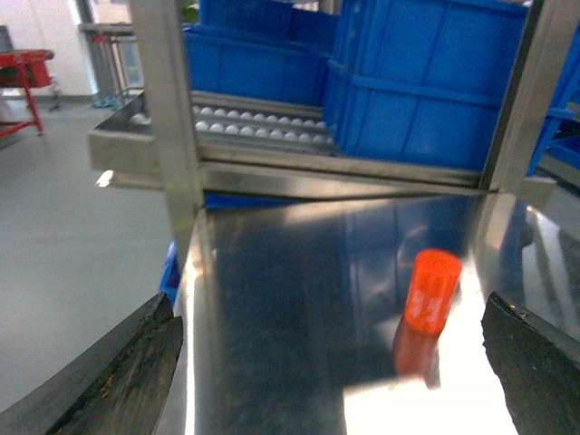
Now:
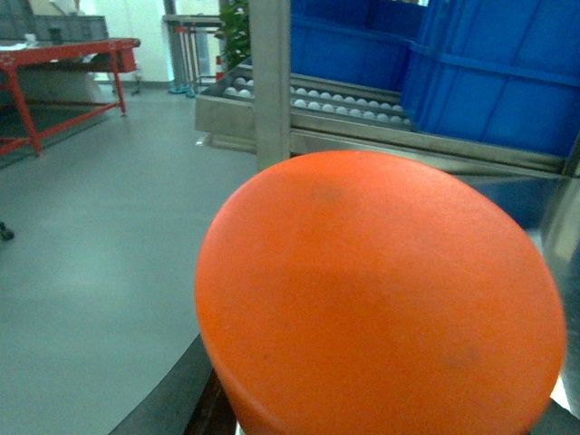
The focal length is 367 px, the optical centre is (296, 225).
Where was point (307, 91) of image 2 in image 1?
[226, 112]
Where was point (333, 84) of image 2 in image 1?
[253, 103]
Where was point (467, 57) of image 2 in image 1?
[379, 78]
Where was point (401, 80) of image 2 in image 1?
[324, 95]
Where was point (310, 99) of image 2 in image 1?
[228, 121]
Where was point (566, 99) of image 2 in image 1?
[476, 116]
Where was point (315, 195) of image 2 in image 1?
moved
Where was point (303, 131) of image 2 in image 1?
[214, 164]
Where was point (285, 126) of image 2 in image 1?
[193, 161]
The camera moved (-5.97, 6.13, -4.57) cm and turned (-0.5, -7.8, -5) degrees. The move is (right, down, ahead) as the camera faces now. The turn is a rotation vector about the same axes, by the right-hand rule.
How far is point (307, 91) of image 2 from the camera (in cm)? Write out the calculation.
Same point in image 1: (226, 112)
Lens distortion: small
With the camera's turn undone = (226, 112) rotated by (0.5, 7.8, 5) degrees = (287, 107)
Disparity in x = 287 - 307 = -20 px
Pixels from centre = 287 - 296 = -9 px
Depth = (focal length · move right - pixels from centre · move ahead) / disparity = (367 · (-5.97) - (-9) · (-4.57)) / (-20) = (-2190.99 - 41.13) / (-20) = -2232.12 / (-20) = 111.6 cm
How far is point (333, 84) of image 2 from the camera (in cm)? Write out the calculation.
Same point in image 1: (253, 103)
Lens distortion: small
With the camera's turn undone = (253, 103) rotated by (0.5, 7.8, 5) degrees = (314, 99)
Disparity in x = 314 - 333 = -19 px
Pixels from centre = 314 - 296 = 18 px
Depth = (focal length · move right - pixels from centre · move ahead) / disparity = (367 · (-5.97) - 18 · (-4.57)) / (-19) = (-2190.99 - (-82.26)) / (-19) = -2108.73 / (-19) = 111.0 cm
